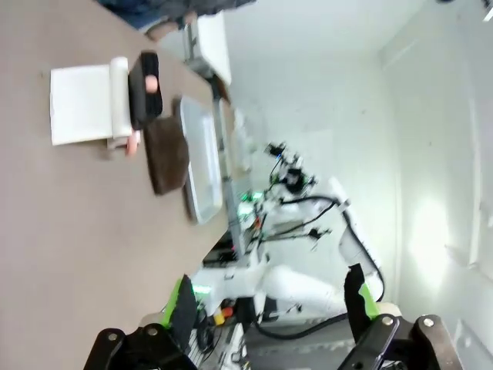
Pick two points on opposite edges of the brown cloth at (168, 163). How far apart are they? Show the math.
Physical span ≈ 16.7 cm
Opposite edges: (162, 119), (173, 190)
Span in the image = √((173 − 162)² + (190 − 119)²) = 72 px
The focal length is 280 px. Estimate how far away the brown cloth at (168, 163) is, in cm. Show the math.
Depth = focal length × physical span / span in the image = 280 × 16.7 / 72 = 64.9 cm
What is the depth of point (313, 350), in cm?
353.8
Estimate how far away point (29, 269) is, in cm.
23.9
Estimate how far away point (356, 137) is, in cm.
378.7
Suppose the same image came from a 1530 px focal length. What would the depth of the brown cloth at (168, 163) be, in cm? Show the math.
Depth = focal length × physical span / span in the image = 1530 × 16.7 / 72 = 354.9 cm
